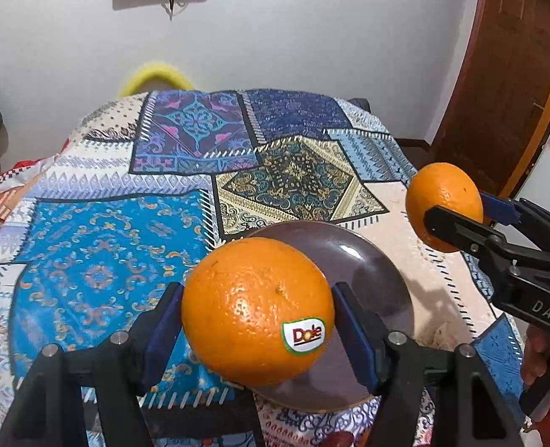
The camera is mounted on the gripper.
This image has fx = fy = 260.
What depth would a depth sensor at the camera report for the spot at (361, 197)? Use inches. Number only.
=> 14.7
Distance between the spot at (283, 84) and the spot at (266, 74) please
Use inches. Number only.
=> 4.5
How much distance separates the camera from the spot at (283, 84)? Use inches. Number only.
=> 47.9
Can you tell how far the spot at (470, 171) is from the camera? Use inches. Number only.
=> 60.3
Say the depth of the spot at (209, 352). Use inches. Number only.
=> 3.3
the depth at the spot at (266, 74)? Use inches. Number only.
=> 45.1
Depth check: is the spot at (288, 34) in front of the spot at (367, 327) from the camera's point of view? Answer yes or no.
=> No
